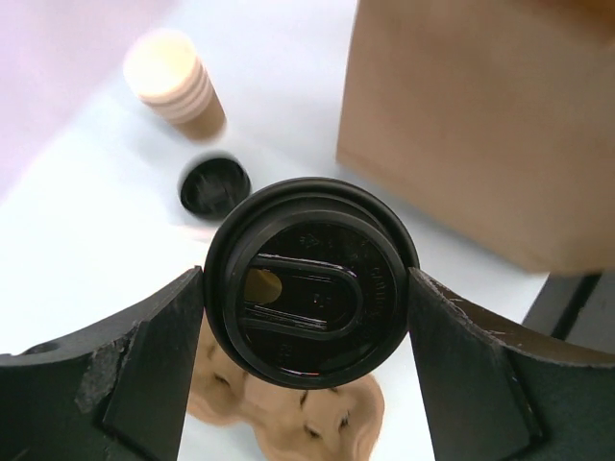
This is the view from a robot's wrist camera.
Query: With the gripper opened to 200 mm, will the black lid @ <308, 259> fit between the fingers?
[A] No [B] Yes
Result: [B]
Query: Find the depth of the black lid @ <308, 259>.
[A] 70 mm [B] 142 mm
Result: [B]
